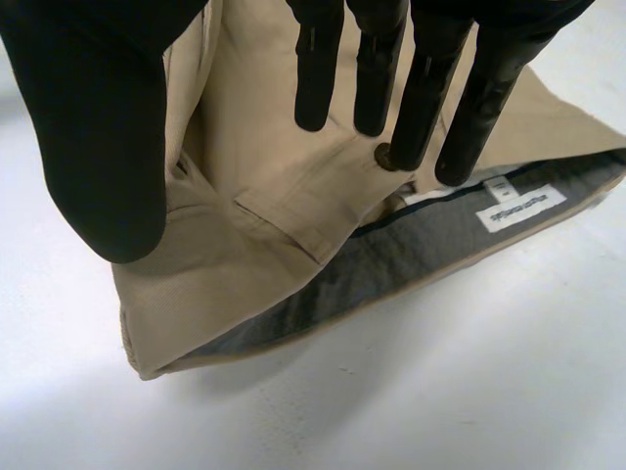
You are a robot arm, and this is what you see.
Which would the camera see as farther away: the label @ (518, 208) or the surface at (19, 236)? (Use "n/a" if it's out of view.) The label @ (518, 208)
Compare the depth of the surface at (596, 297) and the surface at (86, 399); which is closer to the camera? The surface at (86, 399)
